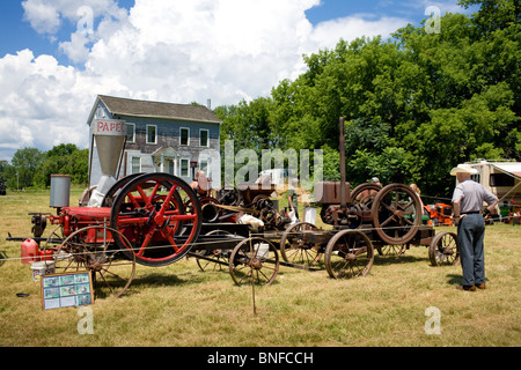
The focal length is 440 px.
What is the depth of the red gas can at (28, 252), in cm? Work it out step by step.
Edge pixels: (29, 238), (29, 264)
Actual span ≈ 37.6 cm
Apparent span = 264 - 238 = 26 px
Distance from the camera = focal length × actual span / apparent span = 440 × 37.6 / 26 = 636.3 cm
